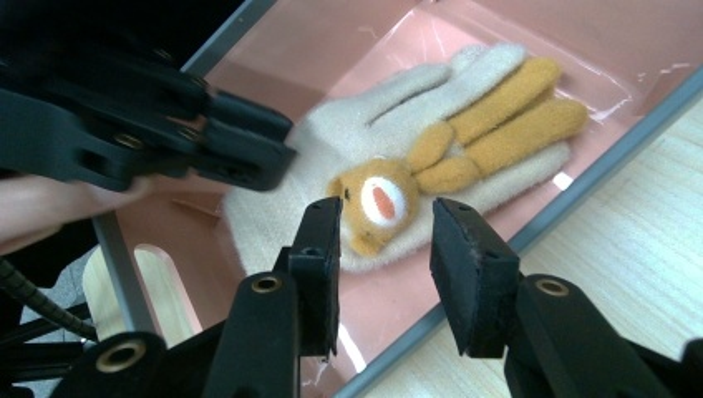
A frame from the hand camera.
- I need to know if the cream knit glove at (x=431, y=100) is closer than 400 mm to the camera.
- yes
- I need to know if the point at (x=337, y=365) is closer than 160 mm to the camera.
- no
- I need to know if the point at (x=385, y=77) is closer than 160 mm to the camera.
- no
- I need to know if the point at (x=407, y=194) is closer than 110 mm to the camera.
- no
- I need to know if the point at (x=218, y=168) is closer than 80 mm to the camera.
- no
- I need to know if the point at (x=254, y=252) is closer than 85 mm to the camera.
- no
